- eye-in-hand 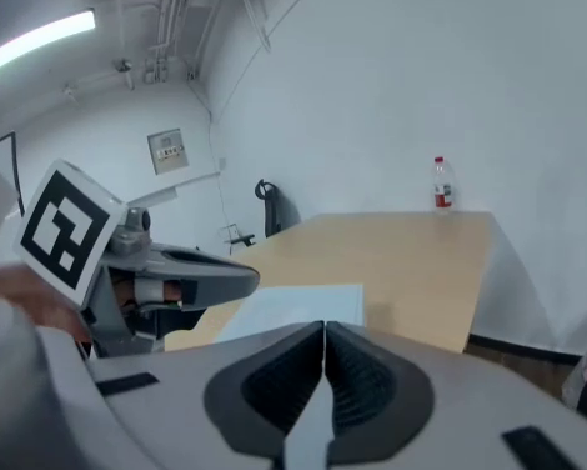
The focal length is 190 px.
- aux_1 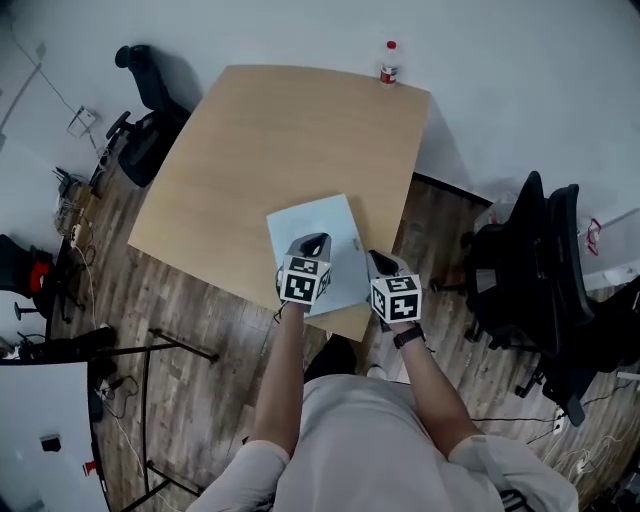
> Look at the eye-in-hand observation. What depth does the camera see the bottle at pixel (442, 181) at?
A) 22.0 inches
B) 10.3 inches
A) 22.0 inches
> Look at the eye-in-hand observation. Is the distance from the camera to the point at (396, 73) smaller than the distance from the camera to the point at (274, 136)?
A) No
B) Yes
B) Yes
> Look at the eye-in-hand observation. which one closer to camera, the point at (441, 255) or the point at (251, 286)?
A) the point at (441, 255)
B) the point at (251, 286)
B) the point at (251, 286)
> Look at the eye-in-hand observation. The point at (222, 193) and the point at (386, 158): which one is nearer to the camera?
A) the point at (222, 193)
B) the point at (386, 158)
B) the point at (386, 158)
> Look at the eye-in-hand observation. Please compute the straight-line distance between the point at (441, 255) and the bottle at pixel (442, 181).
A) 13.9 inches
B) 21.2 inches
A) 13.9 inches
